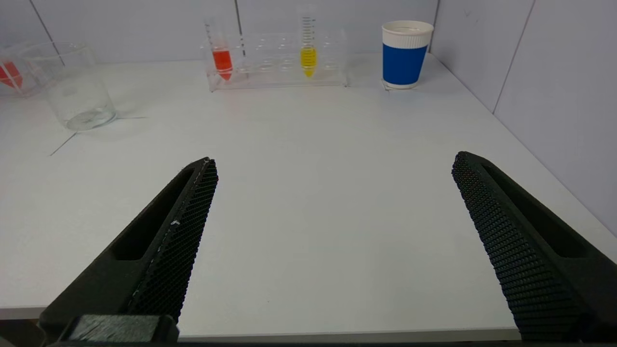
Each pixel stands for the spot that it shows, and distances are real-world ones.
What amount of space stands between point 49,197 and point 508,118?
0.553 meters

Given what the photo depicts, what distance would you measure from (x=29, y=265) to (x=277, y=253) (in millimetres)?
209

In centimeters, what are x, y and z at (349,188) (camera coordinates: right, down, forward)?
(4.0, 1.1, 32.7)

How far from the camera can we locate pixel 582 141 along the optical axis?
0.297 metres

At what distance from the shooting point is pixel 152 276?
0.074 metres

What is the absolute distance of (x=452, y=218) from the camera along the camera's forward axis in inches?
11.37

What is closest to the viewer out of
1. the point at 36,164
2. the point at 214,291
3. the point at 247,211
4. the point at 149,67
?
the point at 214,291

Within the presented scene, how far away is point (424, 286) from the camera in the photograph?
0.234m

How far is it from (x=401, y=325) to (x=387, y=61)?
1.335 ft

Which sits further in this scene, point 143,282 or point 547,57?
point 547,57

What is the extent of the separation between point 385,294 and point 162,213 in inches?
7.28

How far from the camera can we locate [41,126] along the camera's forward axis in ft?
1.499

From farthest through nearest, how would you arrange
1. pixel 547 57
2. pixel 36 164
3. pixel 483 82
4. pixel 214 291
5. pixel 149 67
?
pixel 149 67
pixel 483 82
pixel 36 164
pixel 547 57
pixel 214 291

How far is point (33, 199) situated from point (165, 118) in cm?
19.2

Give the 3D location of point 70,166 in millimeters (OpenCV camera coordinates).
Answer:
(-290, -14, 376)

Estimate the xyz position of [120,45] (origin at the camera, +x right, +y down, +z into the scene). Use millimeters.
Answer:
(-405, -281, 662)

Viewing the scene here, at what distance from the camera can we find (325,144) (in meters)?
0.394

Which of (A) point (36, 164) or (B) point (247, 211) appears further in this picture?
(A) point (36, 164)

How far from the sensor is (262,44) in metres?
0.636

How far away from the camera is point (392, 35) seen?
18.31 inches

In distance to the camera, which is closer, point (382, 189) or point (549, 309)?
point (549, 309)

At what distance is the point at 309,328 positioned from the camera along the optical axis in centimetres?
21.3

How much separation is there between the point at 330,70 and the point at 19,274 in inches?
18.72
